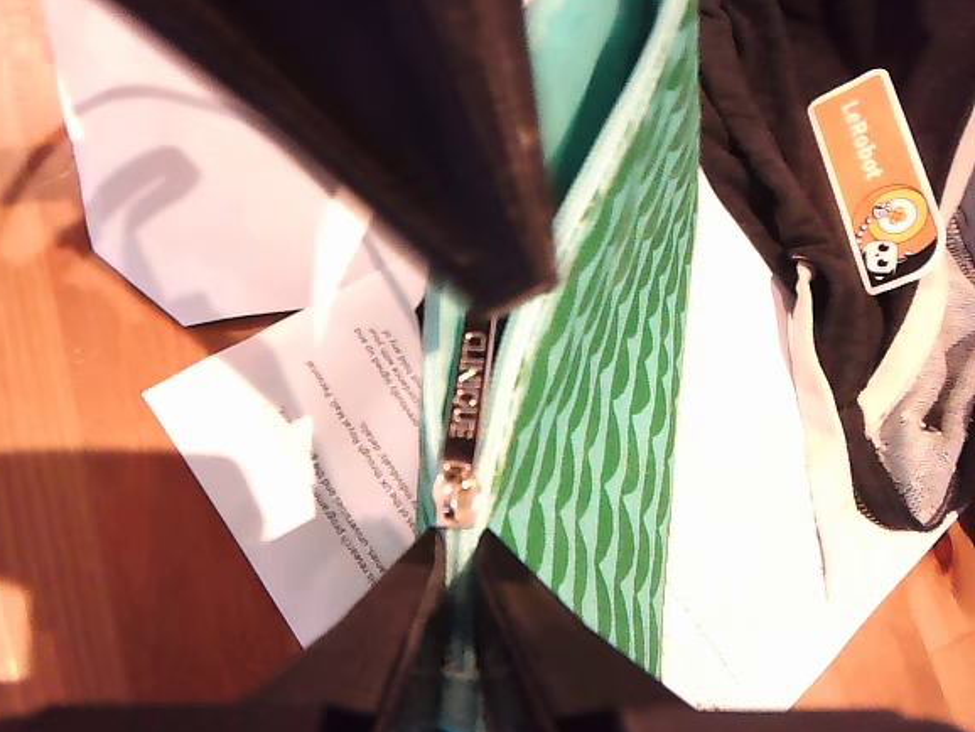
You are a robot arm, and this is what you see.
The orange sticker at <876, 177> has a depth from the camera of 34.4 centimetres.
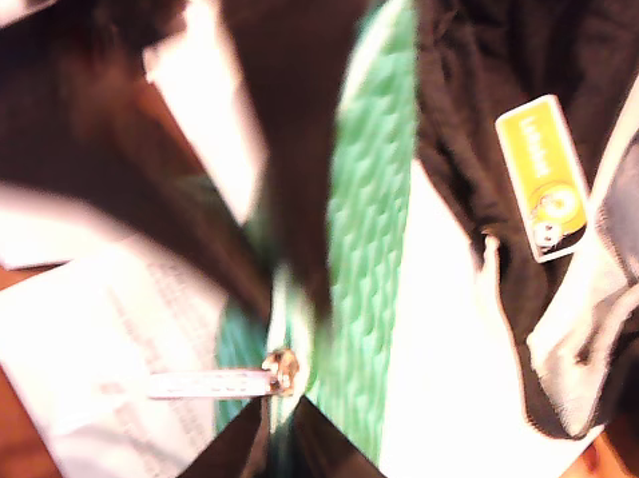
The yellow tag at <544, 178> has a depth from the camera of 36.8 centimetres.
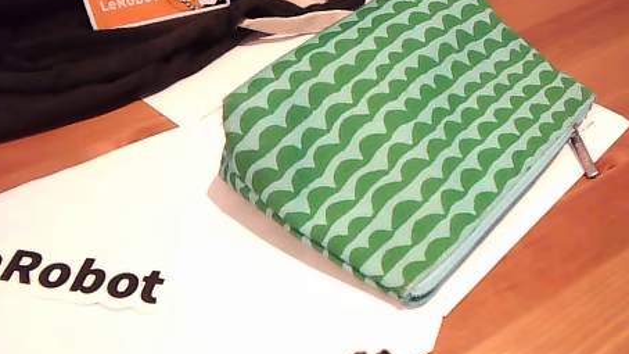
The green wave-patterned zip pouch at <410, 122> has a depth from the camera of 34.0 centimetres.
